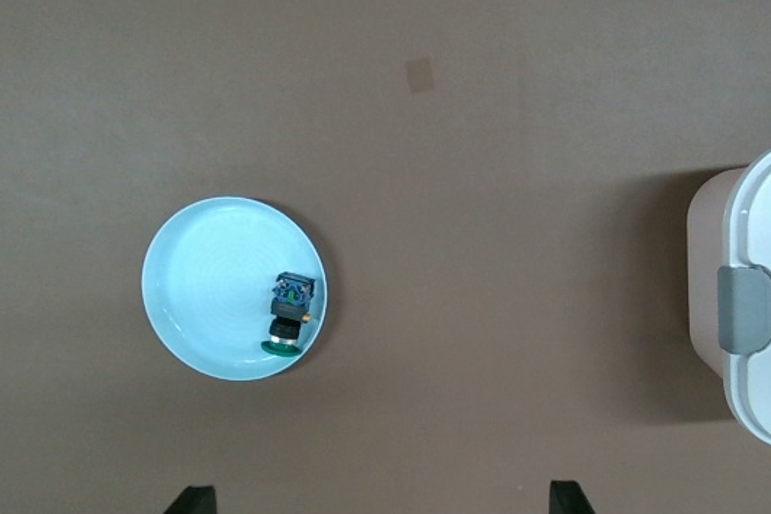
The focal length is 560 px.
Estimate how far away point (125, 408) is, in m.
0.599
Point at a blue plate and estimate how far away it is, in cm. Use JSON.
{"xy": [217, 259], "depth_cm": 56.5}
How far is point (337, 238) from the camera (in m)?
0.560
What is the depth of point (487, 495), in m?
0.601
